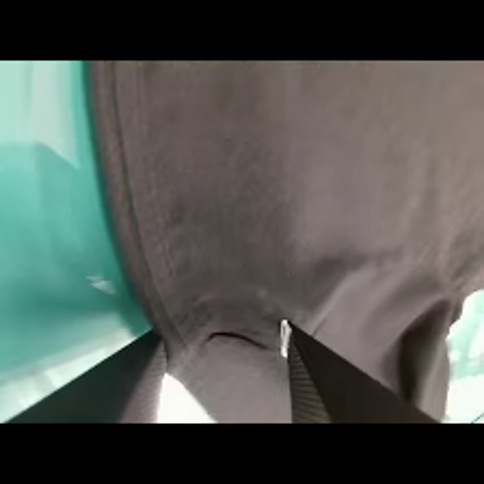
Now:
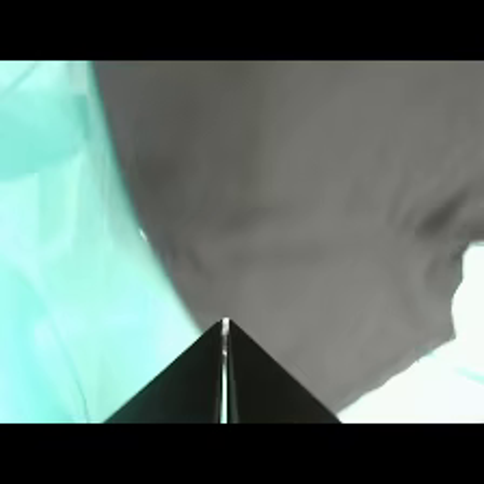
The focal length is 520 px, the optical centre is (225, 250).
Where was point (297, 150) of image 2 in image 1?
out of view
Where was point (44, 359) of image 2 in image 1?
out of view
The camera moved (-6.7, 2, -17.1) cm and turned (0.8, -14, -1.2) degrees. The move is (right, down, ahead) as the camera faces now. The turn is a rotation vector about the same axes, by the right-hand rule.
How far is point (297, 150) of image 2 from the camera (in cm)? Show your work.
Match in image 1: out of view, so can't triangulate
Depth ~ 28.8 cm
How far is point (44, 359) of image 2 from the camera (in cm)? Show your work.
Match in image 1: out of view, so can't triangulate
Depth ~ 28.1 cm
